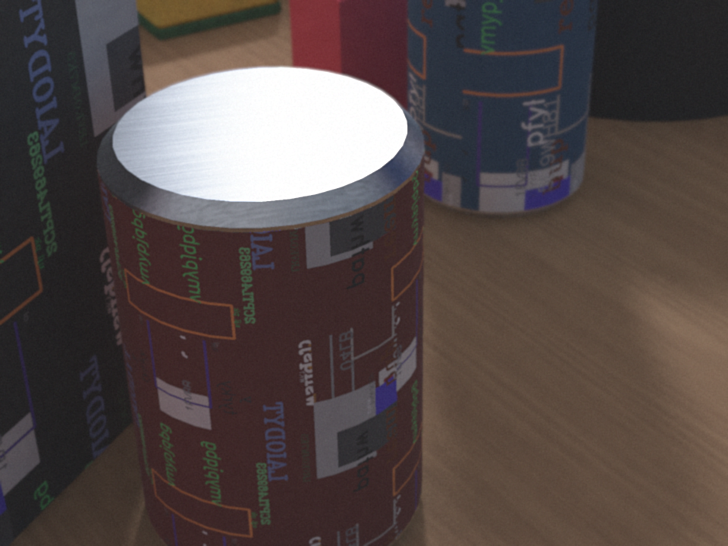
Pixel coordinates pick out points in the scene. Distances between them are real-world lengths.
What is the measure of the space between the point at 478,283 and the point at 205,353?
0.17 m

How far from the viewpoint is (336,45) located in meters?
0.50

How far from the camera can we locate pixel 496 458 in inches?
14.60

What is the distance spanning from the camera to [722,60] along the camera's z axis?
531mm

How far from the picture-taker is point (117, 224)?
0.29m

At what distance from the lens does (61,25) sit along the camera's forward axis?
1.032ft

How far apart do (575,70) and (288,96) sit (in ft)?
0.56

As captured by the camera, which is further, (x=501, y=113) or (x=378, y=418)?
(x=501, y=113)

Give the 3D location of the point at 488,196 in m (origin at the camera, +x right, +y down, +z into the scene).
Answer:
(0.044, -0.027, 0.472)

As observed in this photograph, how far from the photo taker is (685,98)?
1.765 ft

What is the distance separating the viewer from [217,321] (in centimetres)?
28.5

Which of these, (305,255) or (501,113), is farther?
(501,113)

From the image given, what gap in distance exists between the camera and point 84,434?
364 mm

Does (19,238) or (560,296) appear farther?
(560,296)

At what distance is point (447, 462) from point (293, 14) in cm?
23.1

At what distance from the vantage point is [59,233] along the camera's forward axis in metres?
0.33

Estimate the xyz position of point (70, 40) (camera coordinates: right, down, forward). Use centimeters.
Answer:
(-7.0, -5.6, 31.9)

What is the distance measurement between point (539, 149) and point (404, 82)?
0.08m

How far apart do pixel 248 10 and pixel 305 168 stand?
1.222ft

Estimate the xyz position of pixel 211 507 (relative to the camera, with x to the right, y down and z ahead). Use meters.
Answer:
(-0.036, 0.056, 0.316)

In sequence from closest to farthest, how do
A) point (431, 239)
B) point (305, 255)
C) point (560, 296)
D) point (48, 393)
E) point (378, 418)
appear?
1. point (305, 255)
2. point (378, 418)
3. point (48, 393)
4. point (560, 296)
5. point (431, 239)

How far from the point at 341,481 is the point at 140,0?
37.4 centimetres

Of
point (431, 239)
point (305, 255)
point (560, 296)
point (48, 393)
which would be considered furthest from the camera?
point (431, 239)
